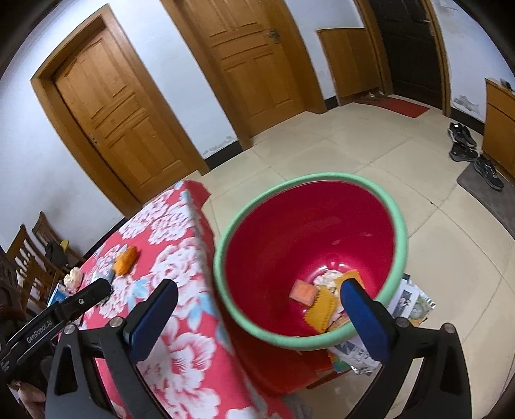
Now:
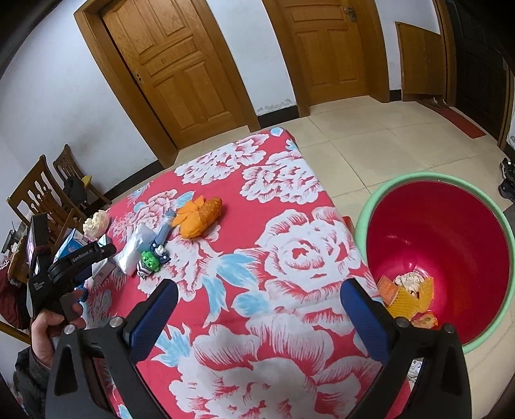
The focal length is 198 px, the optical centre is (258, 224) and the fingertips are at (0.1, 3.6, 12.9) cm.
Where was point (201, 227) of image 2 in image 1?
[125, 266]
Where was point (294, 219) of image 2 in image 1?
[169, 251]
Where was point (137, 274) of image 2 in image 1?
[98, 304]
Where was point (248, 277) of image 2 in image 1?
[145, 291]
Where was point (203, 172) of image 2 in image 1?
[133, 229]
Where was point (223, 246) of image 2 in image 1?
[136, 276]
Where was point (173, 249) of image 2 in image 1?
[115, 284]
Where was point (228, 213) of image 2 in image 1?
[141, 254]
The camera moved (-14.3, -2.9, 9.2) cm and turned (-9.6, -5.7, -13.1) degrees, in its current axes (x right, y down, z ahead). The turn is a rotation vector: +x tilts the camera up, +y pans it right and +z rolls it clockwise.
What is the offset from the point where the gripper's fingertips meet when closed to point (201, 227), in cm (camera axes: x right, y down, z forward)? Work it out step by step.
Same point in image 1: (125, 266)
Lens distortion: too large to triangulate
Depth ≈ 21.2 cm
Right of the camera = (x − centre x) × depth / focal length = (201 − 258) × 21.2 / 198 = -6.1 cm
Down from the camera = (y − centre y) × depth / focal length = (227 − 224) × 21.2 / 198 = 0.3 cm
Offset = (right, down, depth) − fingertips = (-6.1, 0.3, 21.2) − (0.1, 3.6, 12.9) = (-6.2, -3.3, 8.3) cm
Between the fingers? no
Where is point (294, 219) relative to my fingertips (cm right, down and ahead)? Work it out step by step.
Same point in image 1: (169, 251)
Lens distortion: too large to triangulate
Depth ≈ 19.8 cm
Right of the camera = (x − centre x) × depth / focal length = (294 − 258) × 19.8 / 198 = 3.6 cm
Down from the camera = (y − centre y) × depth / focal length = (219 − 224) × 19.8 / 198 = -0.5 cm
Offset = (right, down, depth) − fingertips = (3.6, -0.5, 19.8) − (0.1, 3.6, 12.9) = (3.5, -4.1, 6.9) cm
Between the fingers? no
